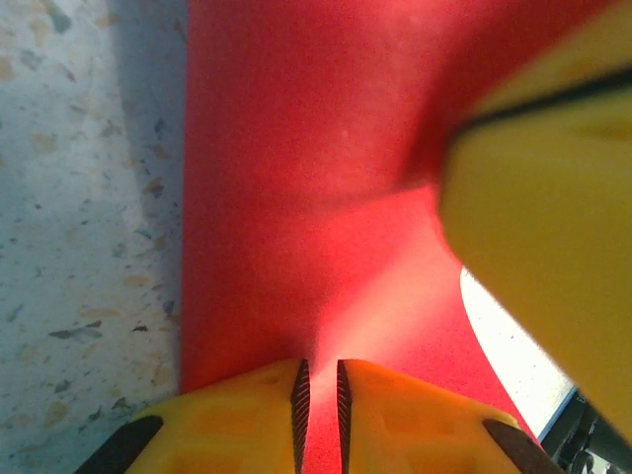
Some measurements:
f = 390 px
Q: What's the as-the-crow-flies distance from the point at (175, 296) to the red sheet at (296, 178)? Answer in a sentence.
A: The estimated distance from the red sheet at (296, 178) to the point at (175, 296) is 3.1 centimeters.
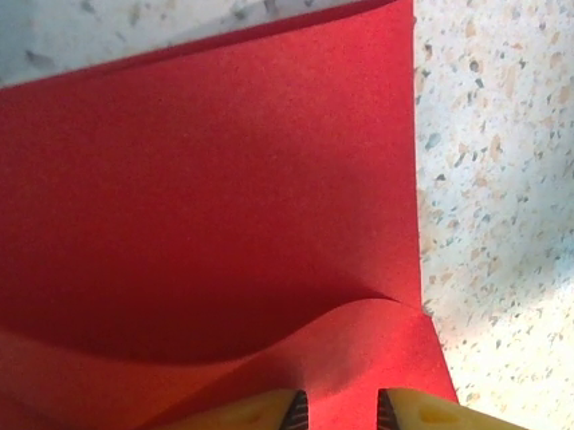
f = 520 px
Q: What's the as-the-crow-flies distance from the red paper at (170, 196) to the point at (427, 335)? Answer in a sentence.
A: The estimated distance from the point at (427, 335) to the red paper at (170, 196) is 6.6 centimeters.
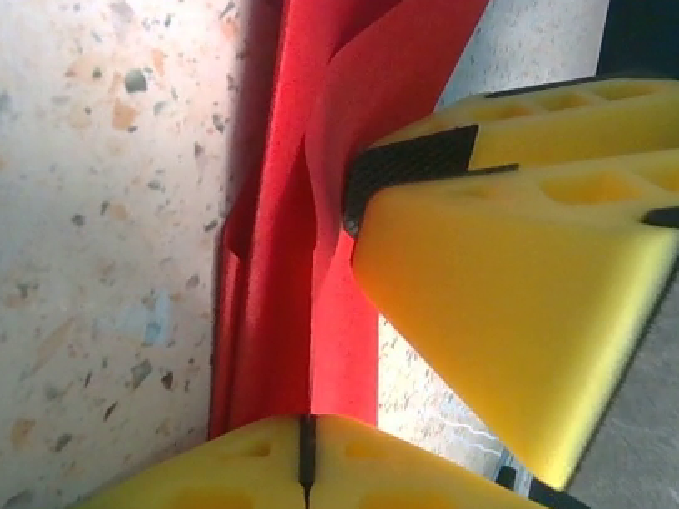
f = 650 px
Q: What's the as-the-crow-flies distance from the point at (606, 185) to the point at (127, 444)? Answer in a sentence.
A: The estimated distance from the point at (127, 444) to the point at (606, 185) is 6.7 centimeters.
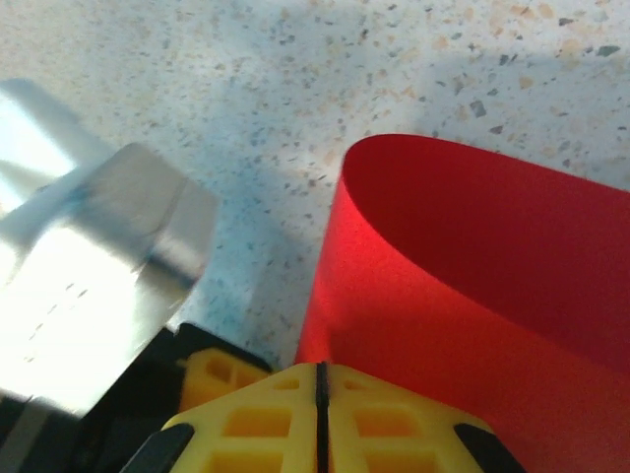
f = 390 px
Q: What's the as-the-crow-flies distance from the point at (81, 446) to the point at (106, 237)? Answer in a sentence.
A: The estimated distance from the point at (106, 237) to the point at (81, 446) is 6.2 centimeters.
